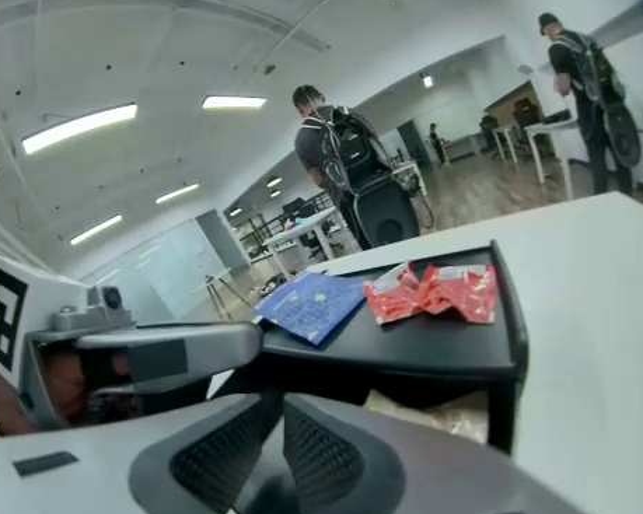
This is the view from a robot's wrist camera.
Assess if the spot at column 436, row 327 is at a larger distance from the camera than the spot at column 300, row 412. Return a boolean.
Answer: true
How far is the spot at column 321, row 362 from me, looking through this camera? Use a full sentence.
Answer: The depth of the spot at column 321, row 362 is 0.159 m.
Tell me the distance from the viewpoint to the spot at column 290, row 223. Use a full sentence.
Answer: The spot at column 290, row 223 is at a depth of 2.604 m.
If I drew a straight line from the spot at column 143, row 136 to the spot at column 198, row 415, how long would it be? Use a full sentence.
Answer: The direct distance between the spot at column 143, row 136 and the spot at column 198, row 415 works out to 4.570 m.
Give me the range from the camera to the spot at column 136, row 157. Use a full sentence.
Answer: The camera's distance to the spot at column 136, row 157 comes out to 3.023 m.
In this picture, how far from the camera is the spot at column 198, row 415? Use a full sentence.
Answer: The camera is separated from the spot at column 198, row 415 by 0.057 m.
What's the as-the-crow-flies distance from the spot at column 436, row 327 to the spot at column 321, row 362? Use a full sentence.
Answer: A straight line from the spot at column 436, row 327 to the spot at column 321, row 362 would be 0.090 m long.
